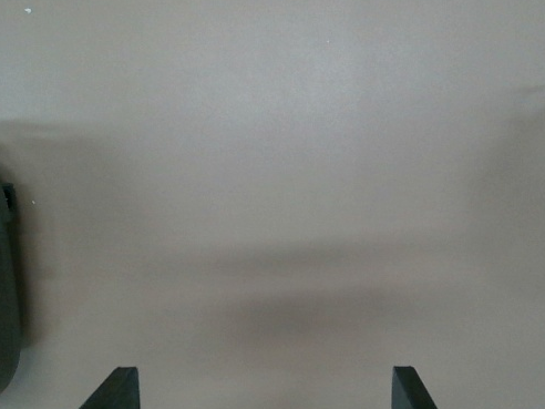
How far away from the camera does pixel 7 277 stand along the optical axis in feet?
1.818

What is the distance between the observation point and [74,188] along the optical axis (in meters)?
0.587

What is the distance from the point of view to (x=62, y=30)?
0.563 metres

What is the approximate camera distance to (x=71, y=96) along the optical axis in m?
0.573

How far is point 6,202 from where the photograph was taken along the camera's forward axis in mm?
561

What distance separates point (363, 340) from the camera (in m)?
0.576

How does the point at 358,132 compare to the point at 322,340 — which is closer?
the point at 358,132

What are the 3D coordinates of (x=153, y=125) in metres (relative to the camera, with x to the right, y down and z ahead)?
(-0.154, -0.102, 0.568)

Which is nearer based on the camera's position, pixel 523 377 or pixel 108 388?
pixel 108 388

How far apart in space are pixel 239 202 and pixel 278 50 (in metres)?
0.199

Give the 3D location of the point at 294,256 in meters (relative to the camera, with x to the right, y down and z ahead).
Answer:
(0.029, 0.070, 0.571)

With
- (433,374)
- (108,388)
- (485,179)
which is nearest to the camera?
(108,388)

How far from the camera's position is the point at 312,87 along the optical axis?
0.543 m

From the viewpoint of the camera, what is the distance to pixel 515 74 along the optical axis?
518mm

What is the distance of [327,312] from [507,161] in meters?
0.305

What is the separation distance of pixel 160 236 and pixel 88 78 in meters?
0.225

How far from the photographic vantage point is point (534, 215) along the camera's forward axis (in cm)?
53.6

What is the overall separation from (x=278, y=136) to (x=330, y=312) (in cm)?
24.4

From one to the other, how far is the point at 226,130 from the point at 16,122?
0.281 m

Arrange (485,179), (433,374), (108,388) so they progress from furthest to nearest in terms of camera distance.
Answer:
(433,374)
(485,179)
(108,388)

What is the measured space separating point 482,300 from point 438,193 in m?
0.158

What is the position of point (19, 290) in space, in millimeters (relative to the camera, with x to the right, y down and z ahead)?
(-354, 121, 612)
